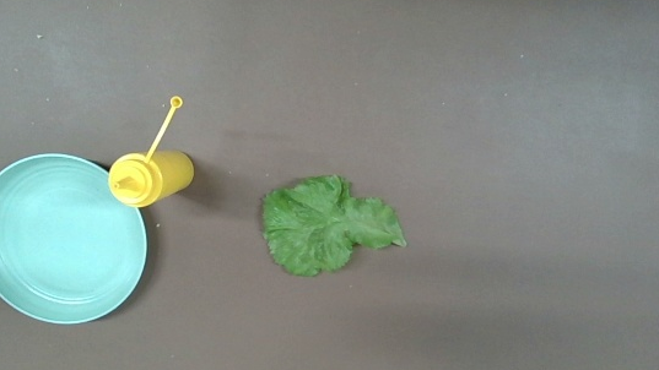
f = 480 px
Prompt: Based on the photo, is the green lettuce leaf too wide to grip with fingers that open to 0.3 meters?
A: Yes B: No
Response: B

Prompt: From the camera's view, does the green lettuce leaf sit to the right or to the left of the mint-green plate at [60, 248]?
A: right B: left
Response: A

